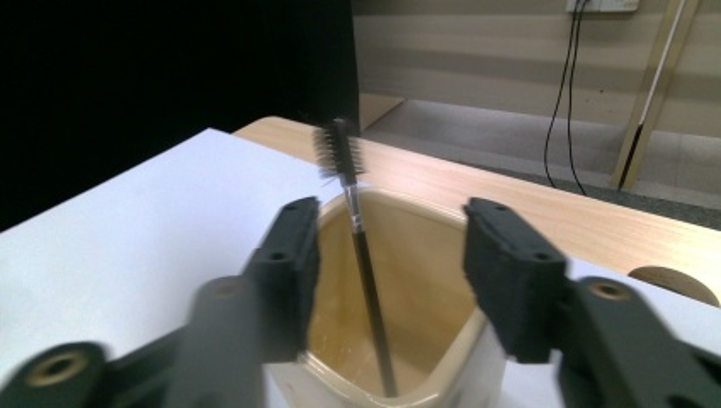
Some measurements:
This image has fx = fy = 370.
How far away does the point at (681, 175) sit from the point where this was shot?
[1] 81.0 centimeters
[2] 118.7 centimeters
[2]
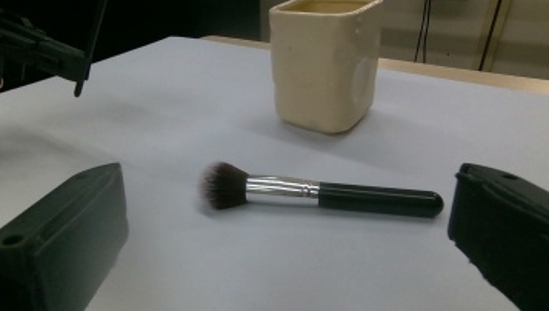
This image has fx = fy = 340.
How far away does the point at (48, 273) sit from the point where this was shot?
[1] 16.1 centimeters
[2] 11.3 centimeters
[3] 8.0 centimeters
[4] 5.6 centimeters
[4]
